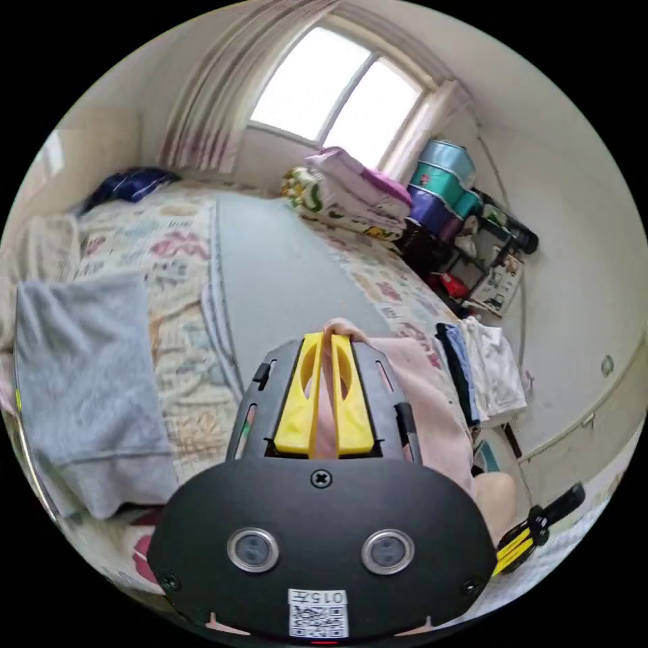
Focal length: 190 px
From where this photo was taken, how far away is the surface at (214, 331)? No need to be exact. ~43 cm.
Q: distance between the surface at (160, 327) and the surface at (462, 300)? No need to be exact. ~296 cm.
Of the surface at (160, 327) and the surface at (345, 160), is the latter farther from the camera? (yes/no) Yes.
